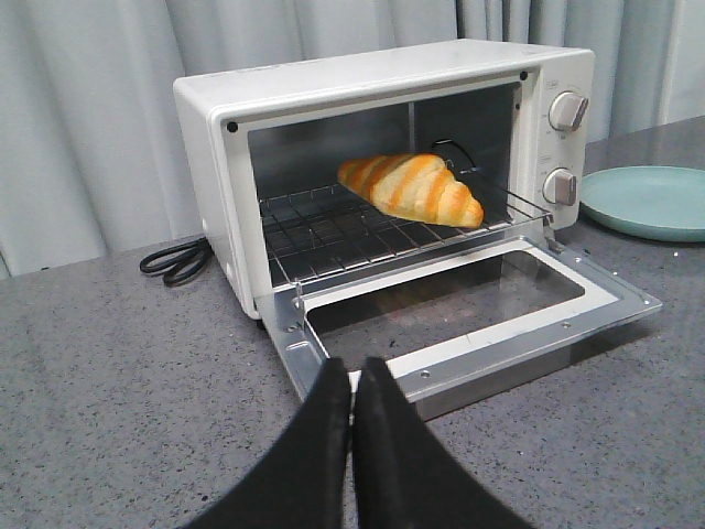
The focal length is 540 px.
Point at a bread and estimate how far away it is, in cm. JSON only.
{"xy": [408, 186], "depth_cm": 47.4}
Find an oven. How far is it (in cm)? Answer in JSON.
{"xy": [470, 313], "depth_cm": 48.5}
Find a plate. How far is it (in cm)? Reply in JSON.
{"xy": [654, 203], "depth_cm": 66.5}
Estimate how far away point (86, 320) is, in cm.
53.1
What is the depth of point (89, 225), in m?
0.645
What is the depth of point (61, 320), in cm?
53.5
